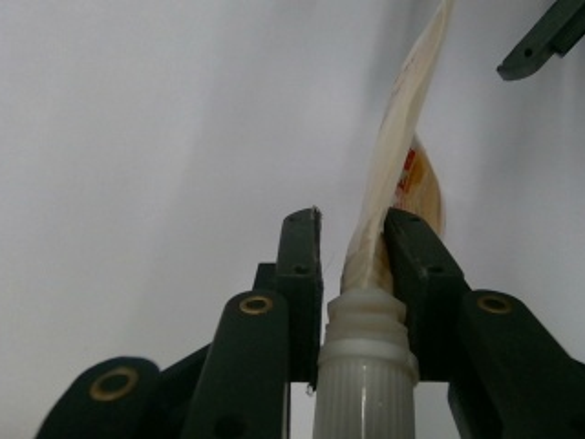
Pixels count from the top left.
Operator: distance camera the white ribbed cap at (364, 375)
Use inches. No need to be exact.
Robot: approximately 3 inches
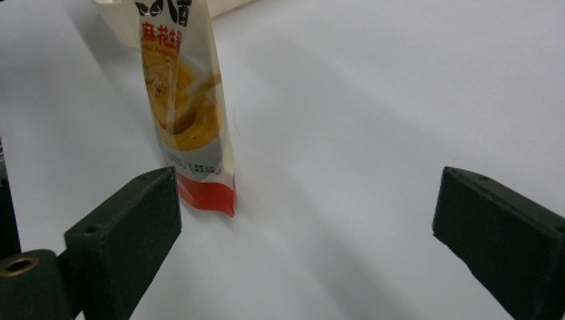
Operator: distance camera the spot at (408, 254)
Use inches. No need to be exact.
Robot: approximately 6 inches
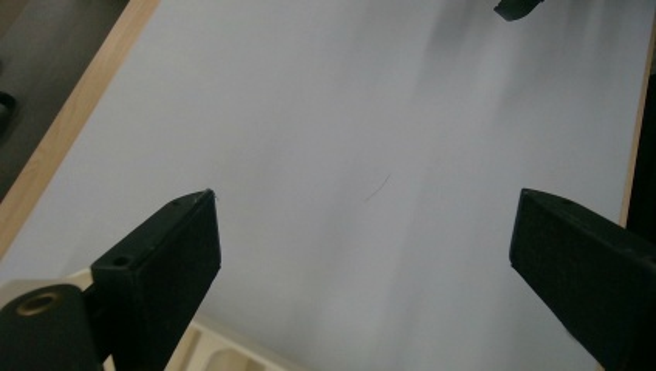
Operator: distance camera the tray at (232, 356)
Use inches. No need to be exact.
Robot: approximately 9 inches
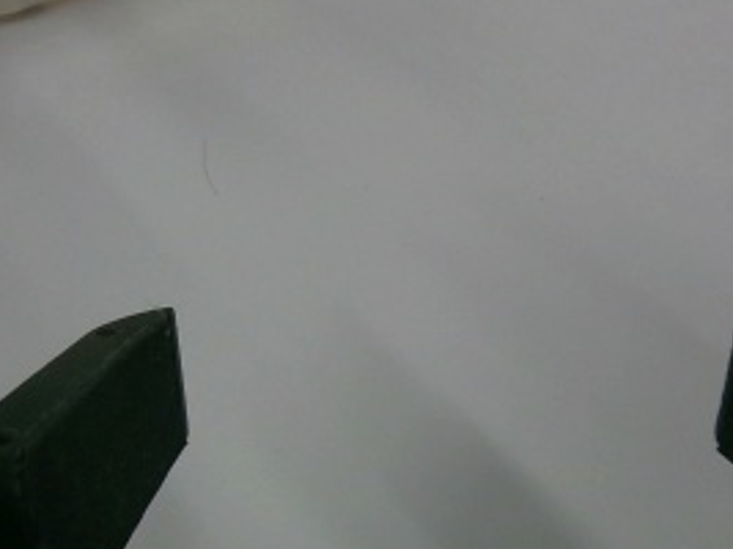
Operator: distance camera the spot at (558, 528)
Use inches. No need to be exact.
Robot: approximately 5 inches
